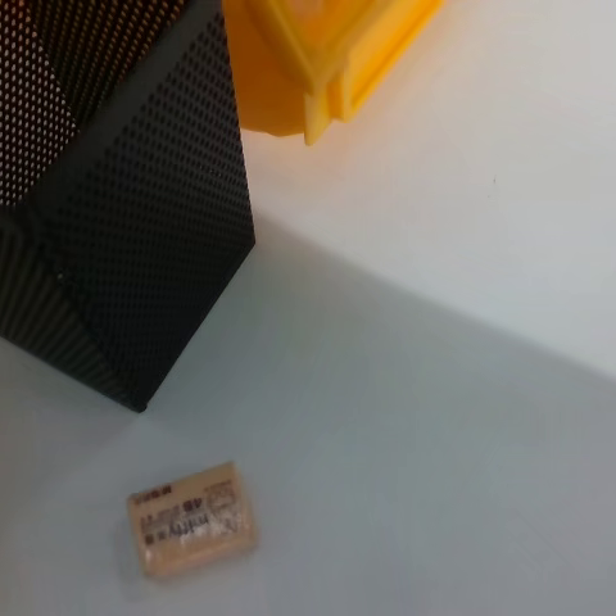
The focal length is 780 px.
How wide is the eraser, so I know how far to open the claw, in centimetres? Format: JSON
Answer:
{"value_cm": 3.2}
How far from the camera would you say the eraser is, in centimetres? Format: JSON
Answer:
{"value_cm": 21.3}
